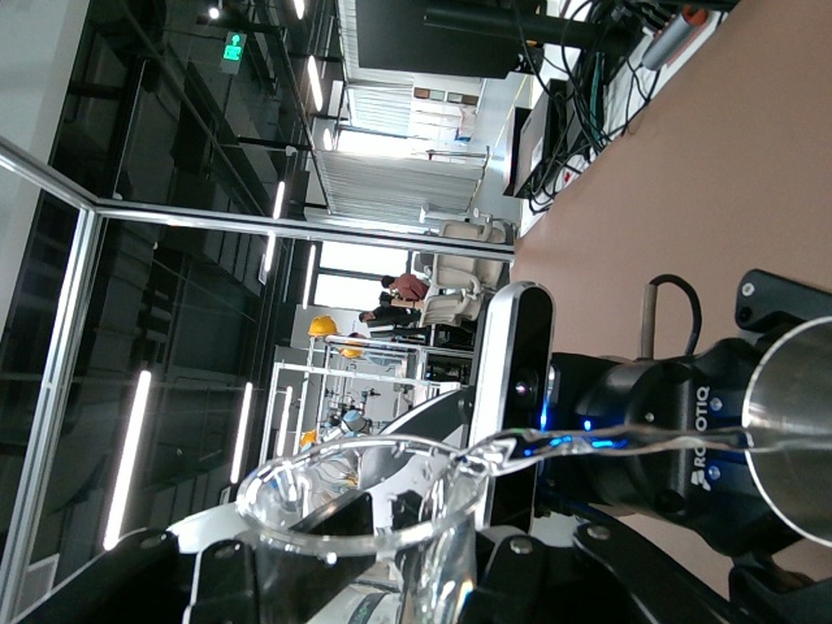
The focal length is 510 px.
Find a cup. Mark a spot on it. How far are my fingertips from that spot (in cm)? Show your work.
Where the fingertips would meet: at (385, 497), depth ≈ 16.4 cm
Cup: at (391, 501), depth ≈ 13.6 cm
Ahead = object depth - fingertip depth = 13.6 - 16.4 = -2.8 cm
Right of the fingertips ≈ 0.4 cm
Down from the fingertips ≈ -0.9 cm
Straight-line distance = √(ahead² + right² + down²) = √((-2.8)² + 0.4² + (-0.9)²) = 3.0 cm
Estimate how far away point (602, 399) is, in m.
0.198
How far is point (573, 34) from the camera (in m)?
0.794
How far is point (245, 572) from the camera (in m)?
0.093
